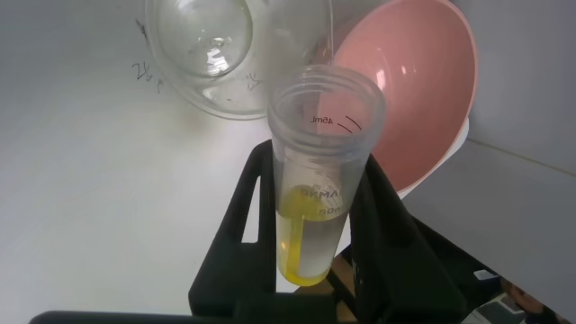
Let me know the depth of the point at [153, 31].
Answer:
~0.20 meters
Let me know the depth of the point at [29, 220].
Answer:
~0.21 meters
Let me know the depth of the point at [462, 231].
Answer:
~0.56 meters
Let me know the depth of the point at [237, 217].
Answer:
~0.09 meters
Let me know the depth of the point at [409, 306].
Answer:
~0.06 meters
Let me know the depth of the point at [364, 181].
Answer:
~0.10 meters
